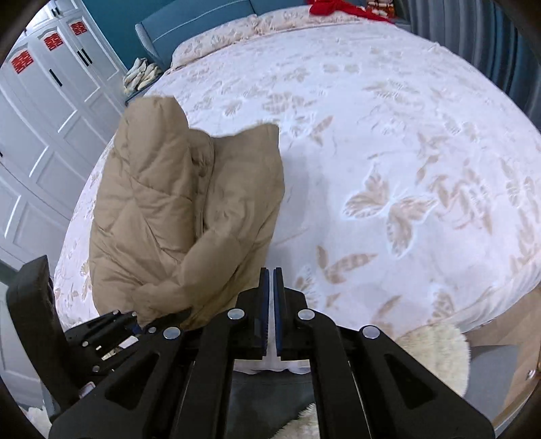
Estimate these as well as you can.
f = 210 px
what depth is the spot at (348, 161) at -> 27.7 centimetres.
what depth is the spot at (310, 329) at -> 6.9 centimetres.
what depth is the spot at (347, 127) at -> 31.1 centimetres.
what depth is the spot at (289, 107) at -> 38.7 centimetres.
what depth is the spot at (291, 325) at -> 7.3 centimetres.
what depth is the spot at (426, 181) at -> 22.0 centimetres.
